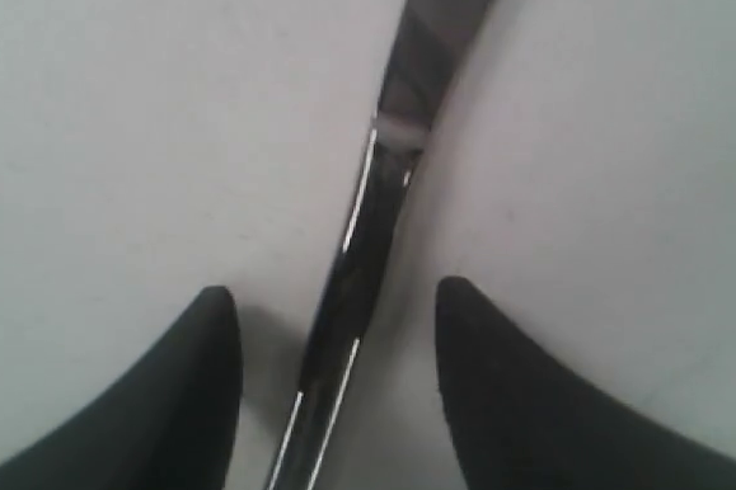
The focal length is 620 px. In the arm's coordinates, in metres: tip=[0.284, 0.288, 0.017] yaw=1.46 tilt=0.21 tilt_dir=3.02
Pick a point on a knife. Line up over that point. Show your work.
Knife: at (360, 248)
Going straight down, the gripper lands at: (323, 347)
Gap right in the image ≈ 0.007 m
Gap up in the image ≈ 0.021 m
Image right, in the arm's axes = (cos(yaw), sin(yaw)) = (cos(1.46), sin(1.46)) = (0.111, 0.994)
Image up, in the arm's axes = (-sin(yaw), cos(yaw)) = (-0.994, 0.111)
Move = gap right · image right + gap up · image up = 0.007 · (0.111, 0.994) + 0.021 · (-0.994, 0.111) = (-0.020, 0.009) m
New position = tip + move = (0.284, 0.288) + (-0.020, 0.009) = (0.264, 0.297) m
Length of the move = √((-0.020)² + 0.009²) = 0.022 m
Lined up to begin with (within 0.02 m)? 0.022 ≥ 0.02, so no
